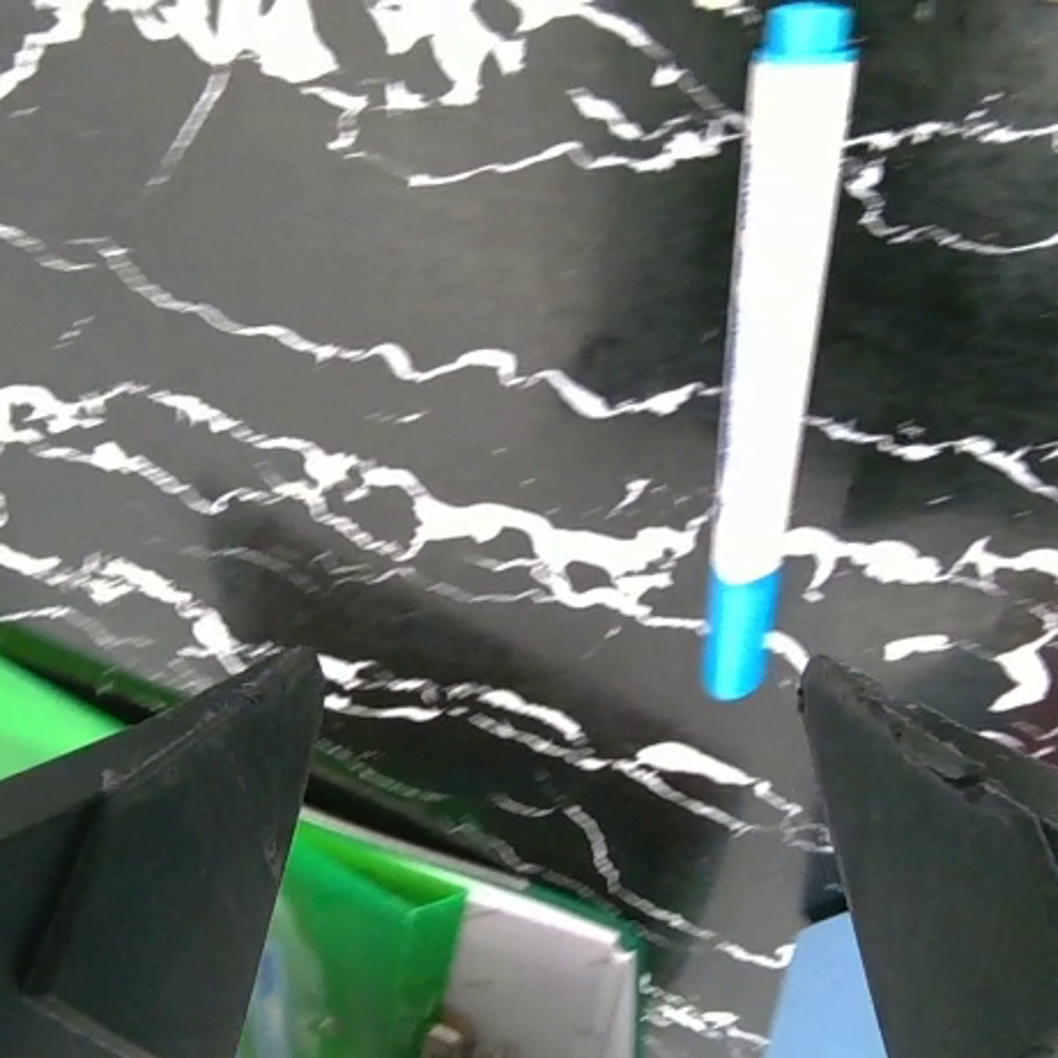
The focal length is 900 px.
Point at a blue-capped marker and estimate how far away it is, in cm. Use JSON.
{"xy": [803, 70], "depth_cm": 12.3}
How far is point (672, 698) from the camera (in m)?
0.206
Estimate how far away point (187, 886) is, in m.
0.100
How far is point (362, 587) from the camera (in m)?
0.224
